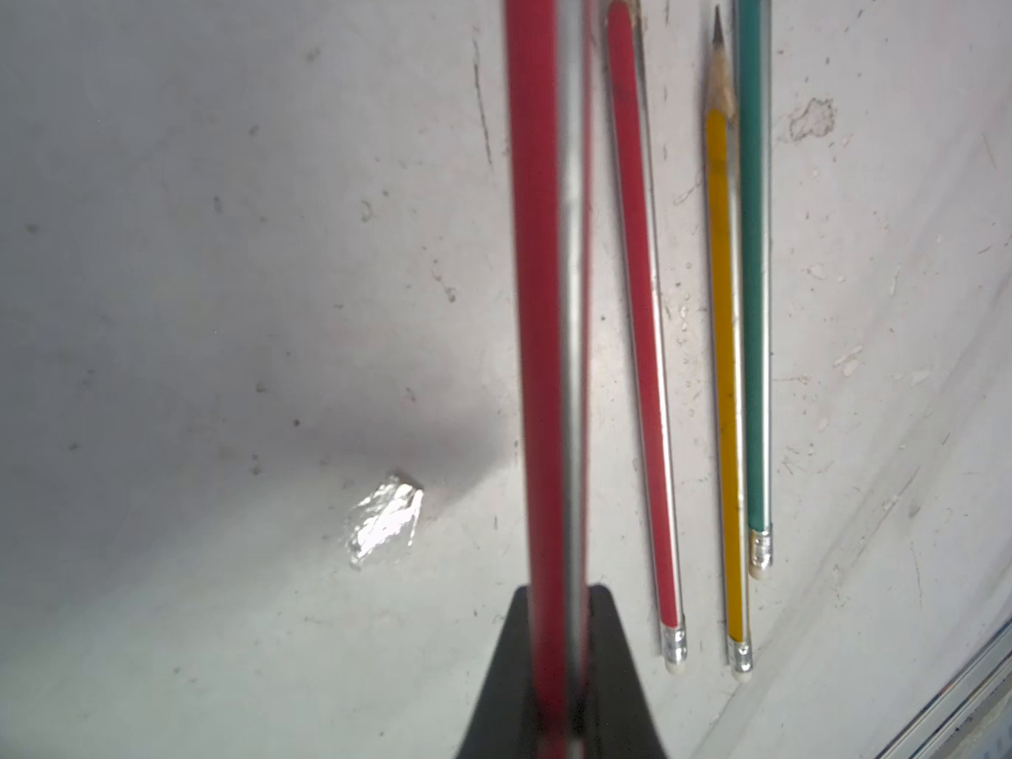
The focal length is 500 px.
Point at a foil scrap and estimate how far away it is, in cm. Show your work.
Location: (387, 521)
Endpoints: (349, 555), (422, 489)
Span in the image = √((422 − 349)² + (555 − 489)²) = 98 px
True span ≈ 2.0 cm
Depth = focal length × true span ÷ span in the image = 500 × 2.0 ÷ 98 = 10.2 cm
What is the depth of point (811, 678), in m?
0.198
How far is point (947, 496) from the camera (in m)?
0.199
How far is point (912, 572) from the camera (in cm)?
20.5
